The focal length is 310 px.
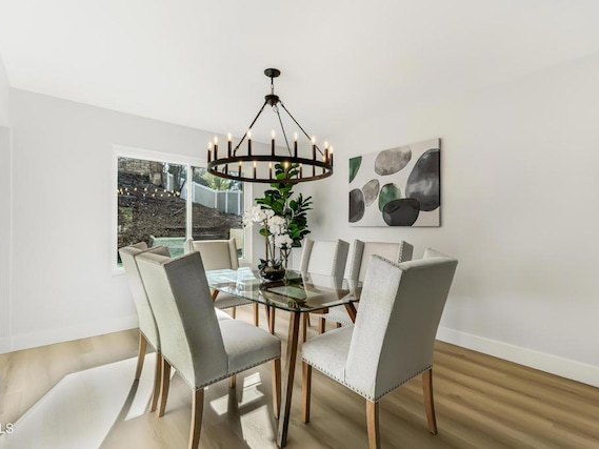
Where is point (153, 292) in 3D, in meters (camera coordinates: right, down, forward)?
(-0.77, 0.36, 1.66)

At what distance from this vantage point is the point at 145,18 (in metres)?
1.95

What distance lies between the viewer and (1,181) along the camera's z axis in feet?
9.45

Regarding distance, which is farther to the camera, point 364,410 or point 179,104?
point 179,104

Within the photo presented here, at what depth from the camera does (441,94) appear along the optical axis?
3024 mm

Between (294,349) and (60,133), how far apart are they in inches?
127

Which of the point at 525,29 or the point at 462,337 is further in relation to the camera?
the point at 462,337

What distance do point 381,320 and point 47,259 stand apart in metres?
3.34

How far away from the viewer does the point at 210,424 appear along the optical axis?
1.82 m

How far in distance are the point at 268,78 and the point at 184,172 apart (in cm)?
198

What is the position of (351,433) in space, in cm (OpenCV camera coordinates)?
(29, 117, 172)

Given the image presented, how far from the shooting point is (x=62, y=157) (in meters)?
3.19

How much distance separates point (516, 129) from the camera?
2.66 meters

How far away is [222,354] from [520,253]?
2.56m

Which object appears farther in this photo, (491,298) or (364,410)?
(491,298)

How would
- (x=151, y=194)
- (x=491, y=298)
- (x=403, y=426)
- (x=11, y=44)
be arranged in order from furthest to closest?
1. (x=151, y=194)
2. (x=491, y=298)
3. (x=11, y=44)
4. (x=403, y=426)

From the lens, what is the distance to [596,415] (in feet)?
6.20

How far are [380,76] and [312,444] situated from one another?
108 inches

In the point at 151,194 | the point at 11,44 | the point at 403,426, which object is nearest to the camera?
the point at 403,426

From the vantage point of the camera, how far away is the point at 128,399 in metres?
2.08

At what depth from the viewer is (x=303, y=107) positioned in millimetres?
3394

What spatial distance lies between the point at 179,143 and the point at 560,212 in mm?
4035

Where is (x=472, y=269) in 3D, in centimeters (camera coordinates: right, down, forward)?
(166, 44, 295)
